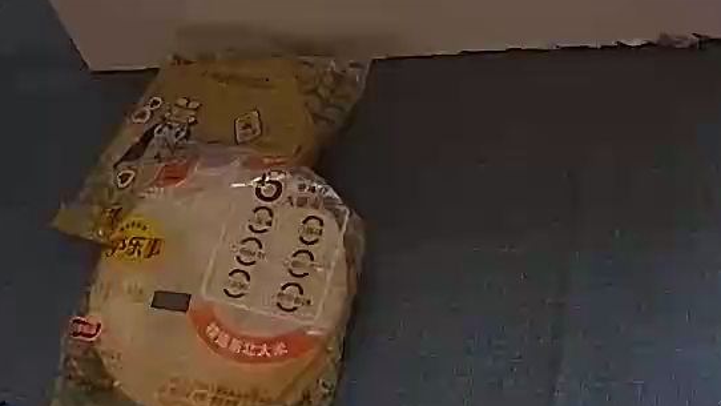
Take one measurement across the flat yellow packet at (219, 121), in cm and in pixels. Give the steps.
Actual span ≈ 10.2 cm
Opposite edges: (91, 172), (364, 64)
Apparent span = √((364 - 91)² + (172 - 64)²) = 294 px
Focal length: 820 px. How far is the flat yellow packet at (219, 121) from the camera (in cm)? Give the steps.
Depth = focal length × actual span / apparent span = 820 × 10.2 / 294 = 28.4 cm
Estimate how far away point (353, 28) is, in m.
0.292
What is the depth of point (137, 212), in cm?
23.1
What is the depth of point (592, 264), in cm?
21.0
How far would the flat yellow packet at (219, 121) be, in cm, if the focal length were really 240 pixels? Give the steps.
Depth = focal length × actual span / apparent span = 240 × 10.2 / 294 = 8.3 cm
